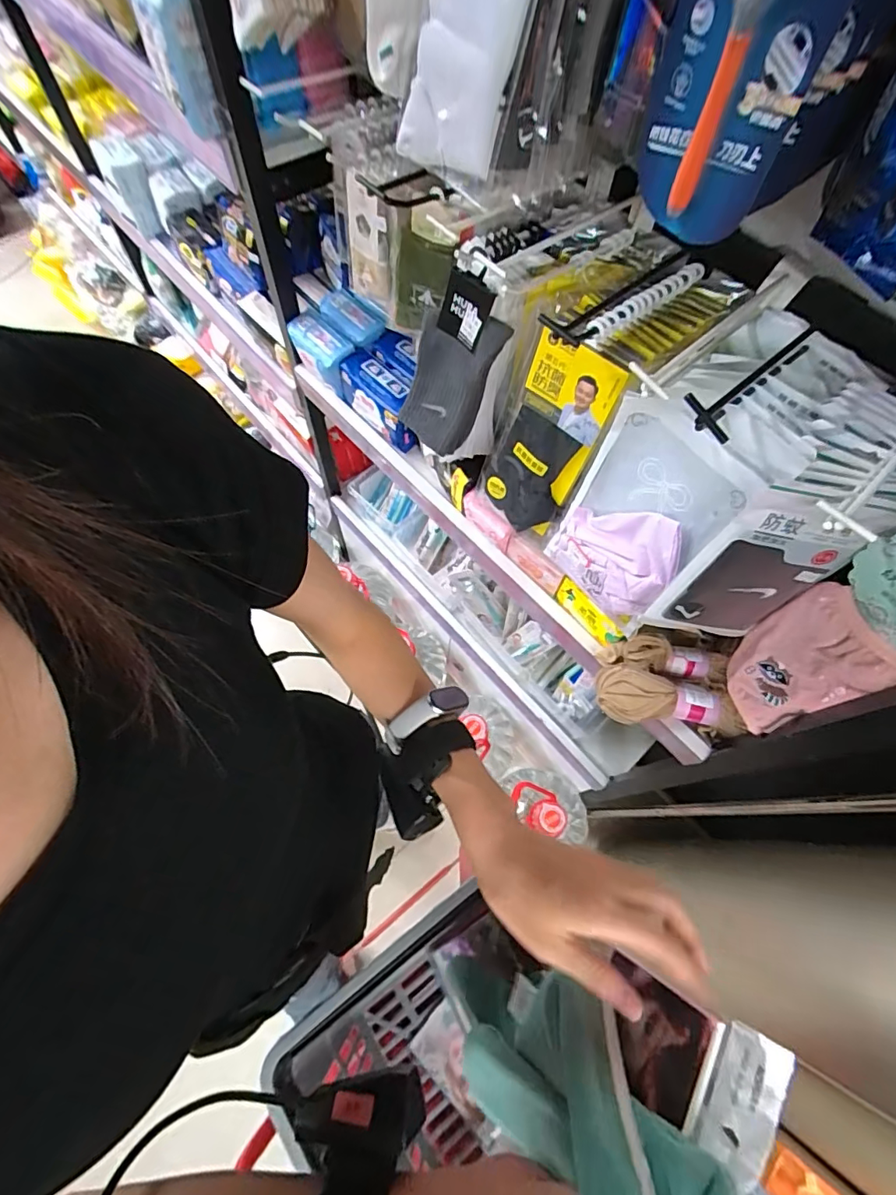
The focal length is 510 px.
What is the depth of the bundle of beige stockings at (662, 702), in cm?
61.9
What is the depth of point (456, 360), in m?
0.564
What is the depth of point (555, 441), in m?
0.537
